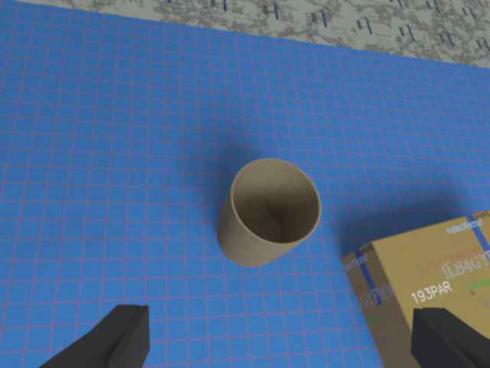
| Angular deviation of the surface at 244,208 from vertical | 90° |
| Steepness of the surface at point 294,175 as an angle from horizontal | 88° |
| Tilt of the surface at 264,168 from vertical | 2° |
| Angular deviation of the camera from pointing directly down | 31° |
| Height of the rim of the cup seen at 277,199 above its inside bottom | 6.1 centimeters |
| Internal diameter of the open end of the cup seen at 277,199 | 5.6 centimeters |
